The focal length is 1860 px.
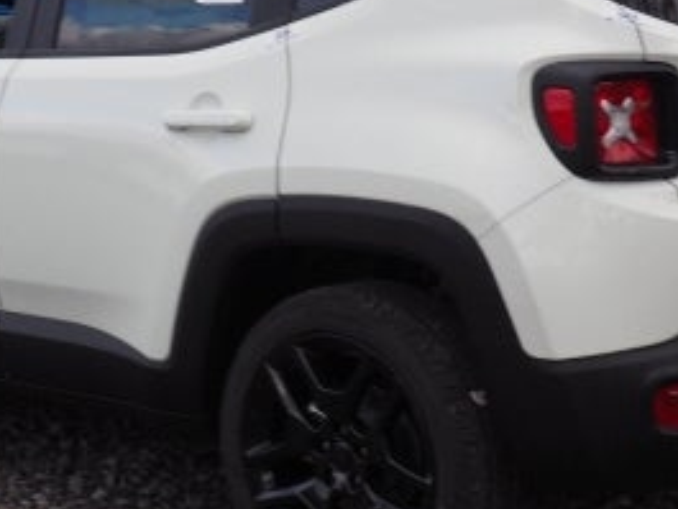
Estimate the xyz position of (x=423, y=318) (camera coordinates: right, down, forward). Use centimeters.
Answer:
(18, 13, 391)

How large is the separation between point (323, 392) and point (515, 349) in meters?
0.52

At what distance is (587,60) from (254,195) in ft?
2.67

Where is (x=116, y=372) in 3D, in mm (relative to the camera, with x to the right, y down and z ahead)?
(-530, 280, 4428)

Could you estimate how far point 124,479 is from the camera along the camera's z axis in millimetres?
5151

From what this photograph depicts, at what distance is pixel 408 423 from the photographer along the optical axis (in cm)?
397

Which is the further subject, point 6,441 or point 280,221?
point 6,441

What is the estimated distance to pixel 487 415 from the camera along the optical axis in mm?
3864

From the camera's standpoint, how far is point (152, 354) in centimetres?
434

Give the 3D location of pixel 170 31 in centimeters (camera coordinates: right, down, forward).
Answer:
(-39, -52, 433)

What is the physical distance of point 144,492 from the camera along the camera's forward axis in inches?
199

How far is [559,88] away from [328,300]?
0.71 meters

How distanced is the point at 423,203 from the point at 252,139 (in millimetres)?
486

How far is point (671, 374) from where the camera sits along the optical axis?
368 centimetres

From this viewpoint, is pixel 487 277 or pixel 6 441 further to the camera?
pixel 6 441

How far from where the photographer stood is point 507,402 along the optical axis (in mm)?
3778

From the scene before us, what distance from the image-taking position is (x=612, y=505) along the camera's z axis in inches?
191

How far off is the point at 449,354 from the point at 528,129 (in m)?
0.51

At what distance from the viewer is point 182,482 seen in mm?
5120

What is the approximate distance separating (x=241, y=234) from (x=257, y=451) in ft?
1.66
